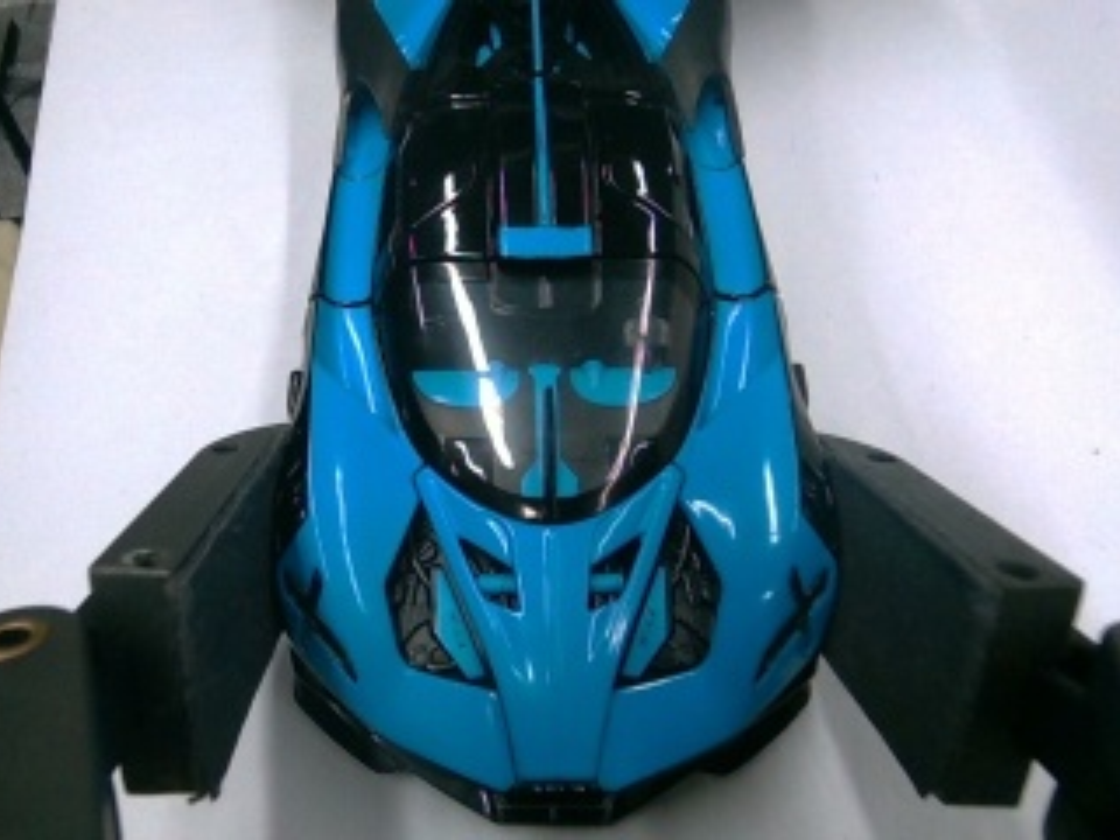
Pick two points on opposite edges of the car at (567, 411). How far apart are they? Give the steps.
True span: about 5.4 cm
Endpoints: (292, 411), (803, 411)
Apparent span = 803 - 292 = 511 px
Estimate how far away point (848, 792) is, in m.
0.095
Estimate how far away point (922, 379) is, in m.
0.120
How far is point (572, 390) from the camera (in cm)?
7.5
